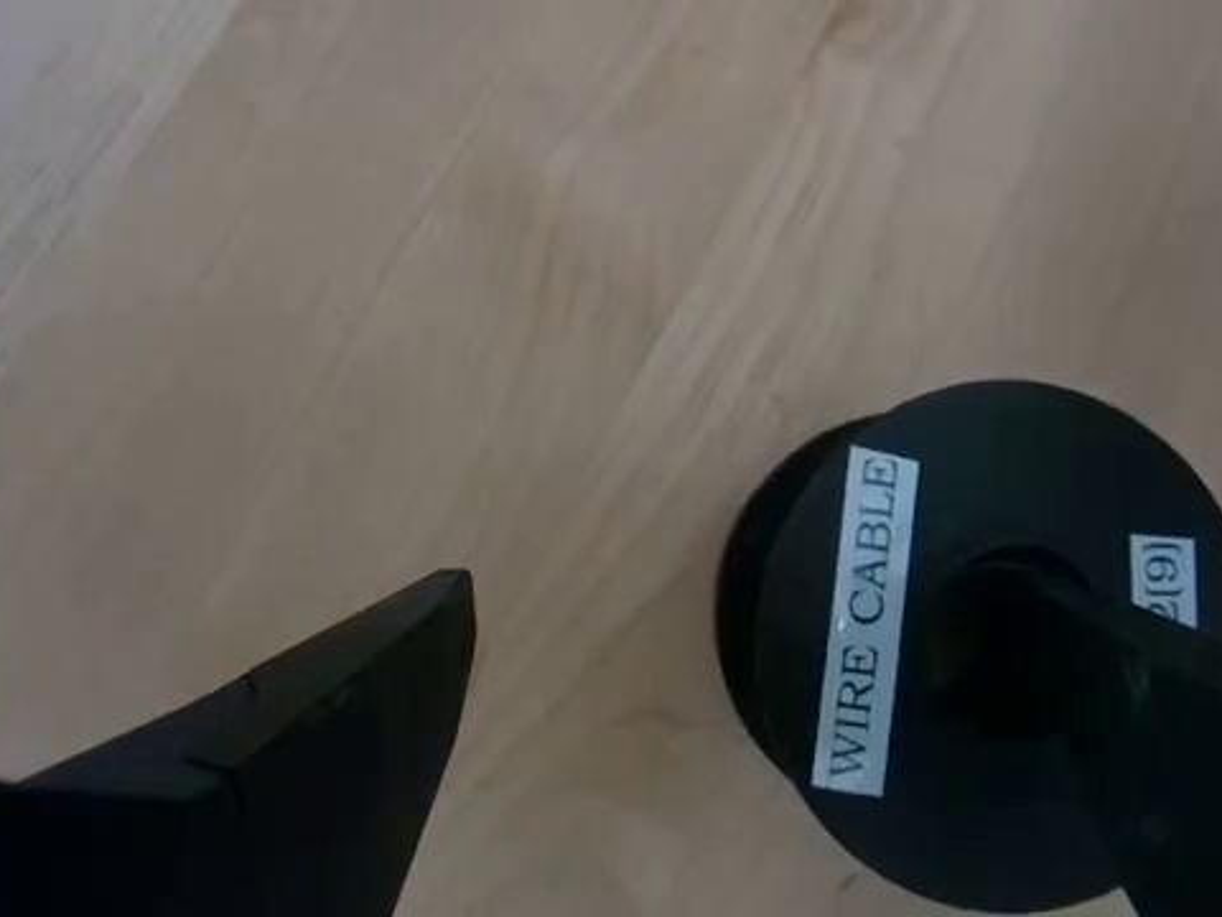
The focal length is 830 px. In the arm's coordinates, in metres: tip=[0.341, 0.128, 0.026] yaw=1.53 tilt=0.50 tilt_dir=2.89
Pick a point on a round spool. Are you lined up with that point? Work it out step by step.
Round spool: pixel (996, 635)
Where the gripper would land: (744, 610)
Error right in the image ≈ 0.030 m
Error up in the image ≈ -0.003 m
Image right, in the arm's axes = (cos(yaw), sin(yaw)) = (cos(1.53), sin(1.53)) = (0.041, 0.999)
Image up, in the arm's axes = (-sin(yaw), cos(yaw)) = (-0.999, 0.041)
Move = error right × image right + error up × image up = 0.030 × (0.041, 0.999) + (-0.003) × (-0.999, 0.041) = (0.004, 0.030) m
Target = tip + move = (0.341, 0.128) + (0.004, 0.030) = (0.345, 0.158) m
Distance to move = √(0.004² + 0.030²) = 0.030 m
Lined up (within 0.02 m)? 0.030 ≥ 0.02, so no
